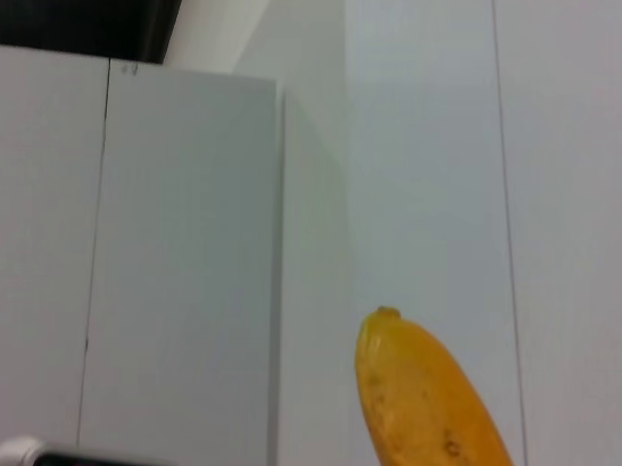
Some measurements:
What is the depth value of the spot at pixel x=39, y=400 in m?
~1.35 metres
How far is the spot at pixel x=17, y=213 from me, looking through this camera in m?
~1.41 metres
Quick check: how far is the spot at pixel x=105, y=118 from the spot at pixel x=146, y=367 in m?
~0.54 metres
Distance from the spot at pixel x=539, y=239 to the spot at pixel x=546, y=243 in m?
~0.01 metres
